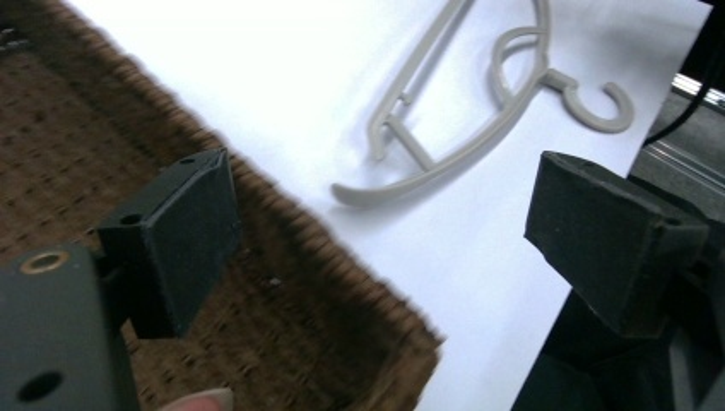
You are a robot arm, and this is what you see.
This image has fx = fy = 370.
- Report the depth value at the point at (312, 230). Tell me briefly.
- Roughly 10.8 centimetres.
- Is the camera more than 14 centimetres away from the point at (404, 350)?
- No
- What distance is the point at (149, 261) from the camera at? Tell me briefly.
- Around 6.6 centimetres.
- At what distance from the camera does the point at (281, 286) appear? Tell me briefly.
- About 20.1 centimetres from the camera.
- Let me know the depth of the point at (265, 213). Tell me briefly.
- 12.0 centimetres.
- Compute the depth of the point at (565, 64) in camera coordinates. Tell me briefly.
- Estimated at 35.4 centimetres.
